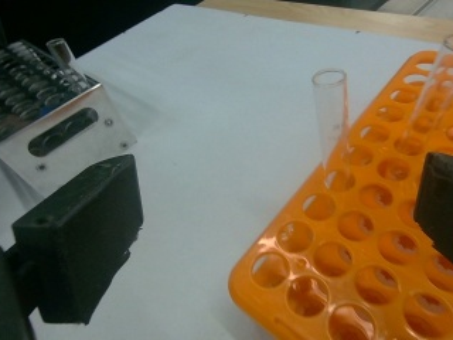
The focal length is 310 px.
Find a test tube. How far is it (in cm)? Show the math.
Position in the image: (336, 101)
Opposite edges: (319, 130), (348, 128)
Size in the image = sqrt((348 - 319)^2 + (130 - 128)^2) = 29 px
Actual size: about 1.4 cm
Distance from the camera = focal length * actual size / size in the image = 310 * 1.4 / 29 = 15.0 cm
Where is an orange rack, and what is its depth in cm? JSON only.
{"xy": [343, 275], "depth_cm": 14.5}
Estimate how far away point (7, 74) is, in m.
0.335
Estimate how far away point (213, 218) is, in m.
0.243
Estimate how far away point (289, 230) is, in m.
0.168
